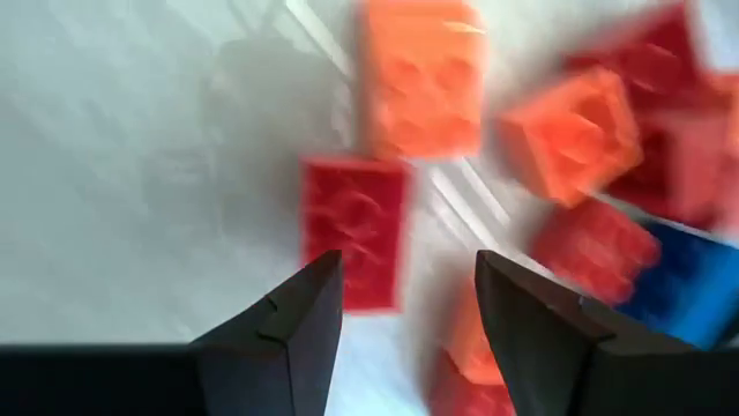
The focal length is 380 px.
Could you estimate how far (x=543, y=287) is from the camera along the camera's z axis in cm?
8.0

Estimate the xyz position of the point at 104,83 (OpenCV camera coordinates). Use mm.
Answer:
(-79, -37, 111)

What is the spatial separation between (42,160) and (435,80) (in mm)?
120

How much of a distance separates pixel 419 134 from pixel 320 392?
2.88 inches

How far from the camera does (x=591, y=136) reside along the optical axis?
0.407ft

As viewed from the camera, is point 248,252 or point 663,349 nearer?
point 663,349

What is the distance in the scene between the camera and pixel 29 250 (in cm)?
11.7

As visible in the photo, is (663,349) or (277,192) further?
(277,192)

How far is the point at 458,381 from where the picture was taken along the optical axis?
0.141 m

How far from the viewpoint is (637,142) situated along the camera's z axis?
0.131 m

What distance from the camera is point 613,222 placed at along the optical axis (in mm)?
136

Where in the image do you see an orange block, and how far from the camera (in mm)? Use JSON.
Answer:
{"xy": [420, 80], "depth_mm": 109}

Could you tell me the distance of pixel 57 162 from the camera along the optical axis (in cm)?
11.3

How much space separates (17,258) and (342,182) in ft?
0.347

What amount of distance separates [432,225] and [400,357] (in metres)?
0.058

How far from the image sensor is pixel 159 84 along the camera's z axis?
11.4cm

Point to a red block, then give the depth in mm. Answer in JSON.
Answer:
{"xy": [353, 231], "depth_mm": 112}

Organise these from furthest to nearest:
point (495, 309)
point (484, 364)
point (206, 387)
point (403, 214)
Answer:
1. point (484, 364)
2. point (403, 214)
3. point (495, 309)
4. point (206, 387)

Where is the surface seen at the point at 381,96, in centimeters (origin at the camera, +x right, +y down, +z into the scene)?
(0.3, -3.2, 10.7)
